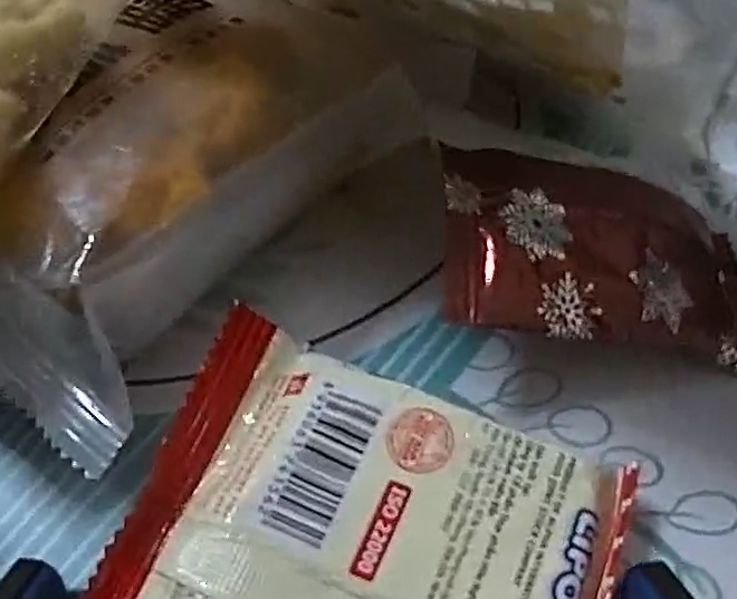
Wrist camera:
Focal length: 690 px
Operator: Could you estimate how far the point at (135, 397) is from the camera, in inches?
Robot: About 5.1 inches
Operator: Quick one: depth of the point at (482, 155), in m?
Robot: About 0.130 meters
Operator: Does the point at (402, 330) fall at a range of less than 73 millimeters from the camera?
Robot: Nope
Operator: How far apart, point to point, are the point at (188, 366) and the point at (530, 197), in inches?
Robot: About 3.0 inches
